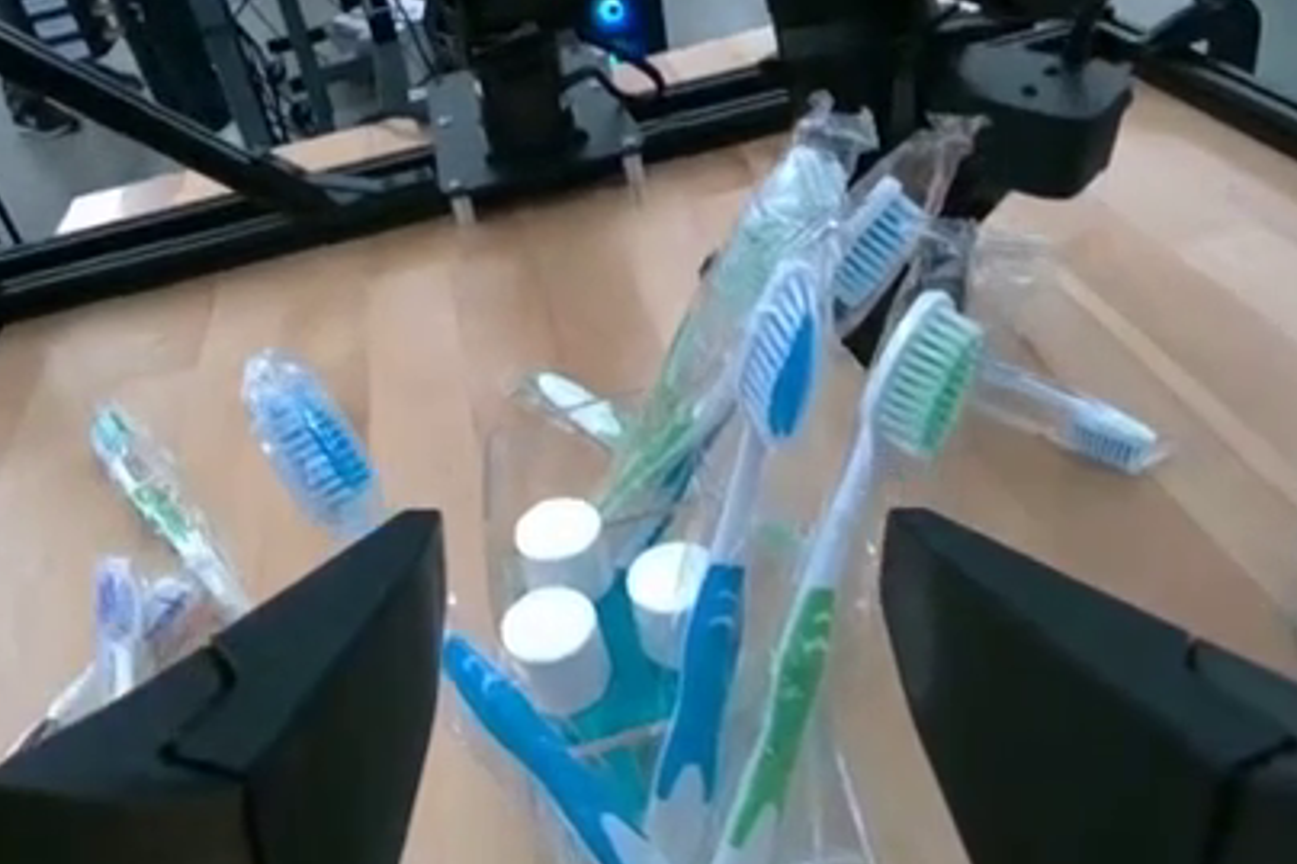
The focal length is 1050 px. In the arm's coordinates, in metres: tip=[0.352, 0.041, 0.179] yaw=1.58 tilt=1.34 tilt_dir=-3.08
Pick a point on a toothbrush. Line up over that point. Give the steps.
Toothbrush: at (781, 348)
Where the gripper would land: below the picture
Error right in the picture ≈ 0.020 m
Error up in the picture ≈ 0.073 m
Picture right, in the arm's axes = (cos(yaw), sin(yaw)) = (cos(1.58), sin(1.58)) = (-0.009, 1.000)
Picture up, in the arm's axes = (-sin(yaw), cos(yaw)) = (-1.000, -0.009)
Move = error right * picture right + error up * picture up = 0.020 * (-0.009, 1.000) + 0.073 * (-1.000, -0.009) = (-0.073, 0.019) m
Goal = tip + move = (0.352, 0.041) + (-0.073, 0.019) = (0.279, 0.060) m
Distance to move = sqrt((-0.073)^2 + 0.019^2) = 0.075 m
Lined up before the move (within 0.02 m)? 0.075 >= 0.02, so no
